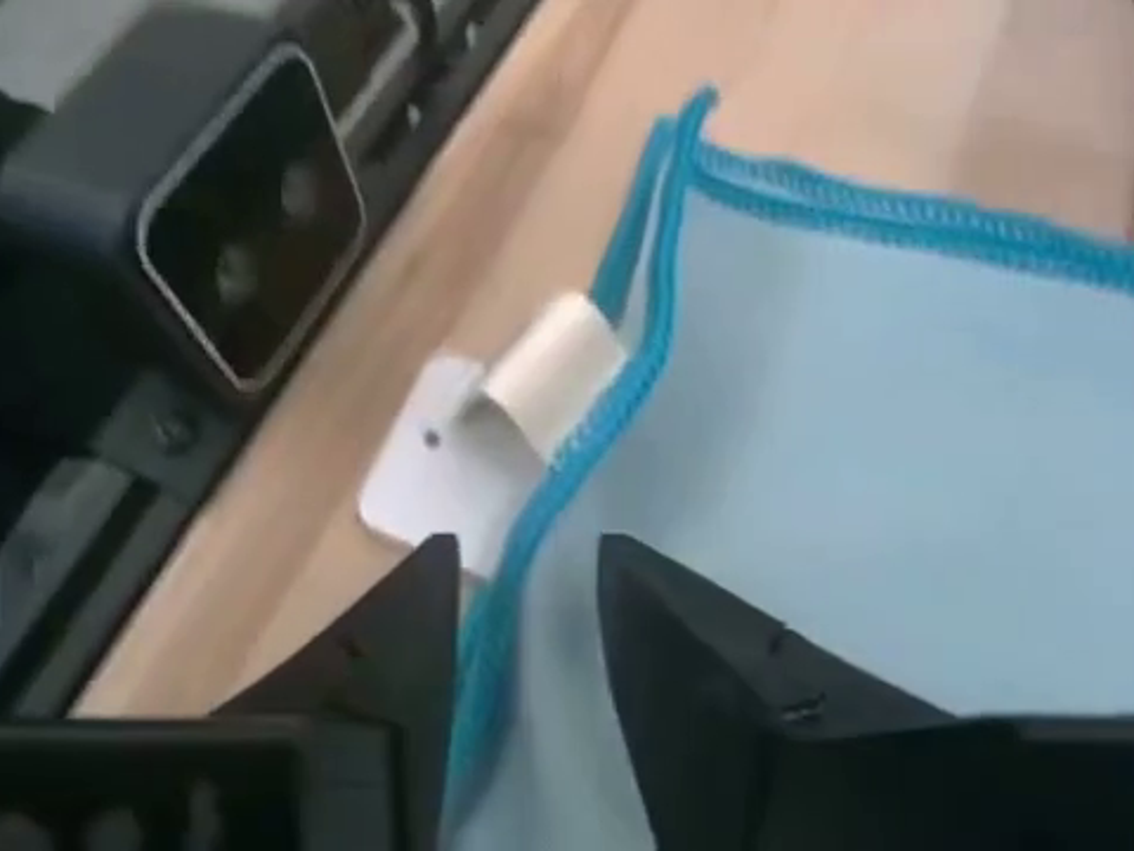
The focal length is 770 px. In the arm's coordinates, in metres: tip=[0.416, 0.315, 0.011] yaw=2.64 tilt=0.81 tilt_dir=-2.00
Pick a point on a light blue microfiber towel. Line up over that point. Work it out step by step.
Light blue microfiber towel: at (894, 426)
Spot straight below the gripper: (528, 596)
Offset right in the picture ≈ 0.066 m
Offset up in the picture ≈ 0.028 m
Picture right, in the arm's axes = (cos(yaw), sin(yaw)) = (cos(2.64), sin(2.64)) = (-0.877, 0.481)
Picture up, in the arm's axes = (-sin(yaw), cos(yaw)) = (-0.481, -0.877)
Move = offset right × picture right + offset up × picture up = 0.066 × (-0.877, 0.481) + 0.028 × (-0.481, -0.877) = (-0.071, 0.007) m
New position = tip + move = (0.416, 0.315) + (-0.071, 0.007) = (0.345, 0.322) m
Length of the move = √((-0.071)² + 0.007²) = 0.071 m
Lined up before moving (within 0.02 m)? 0.071 ≥ 0.02, so no
